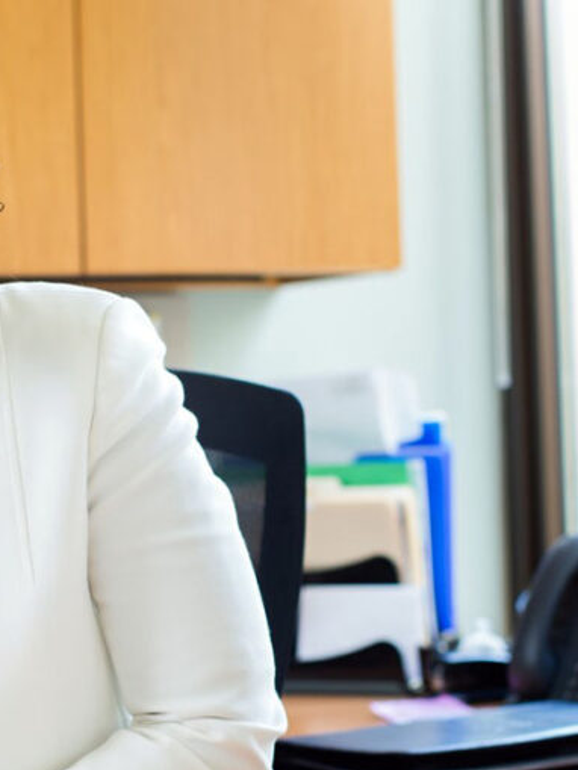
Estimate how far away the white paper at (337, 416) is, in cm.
261.7
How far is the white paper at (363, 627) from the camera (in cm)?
238.5
